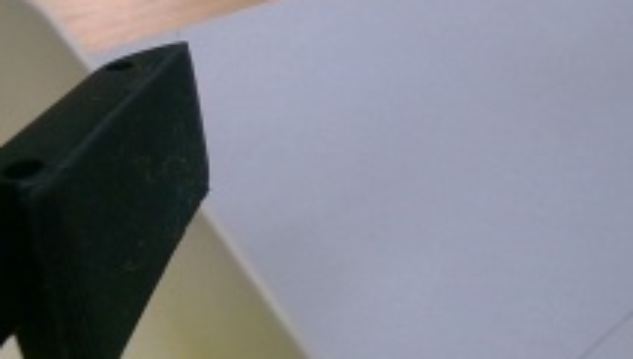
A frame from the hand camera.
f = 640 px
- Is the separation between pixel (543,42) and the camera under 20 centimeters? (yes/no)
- No
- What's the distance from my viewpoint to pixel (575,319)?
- 30.7 centimeters
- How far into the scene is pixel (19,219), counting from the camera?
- 6.9 centimeters
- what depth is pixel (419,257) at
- 32.3 centimeters
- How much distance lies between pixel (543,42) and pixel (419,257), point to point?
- 21.1 centimeters
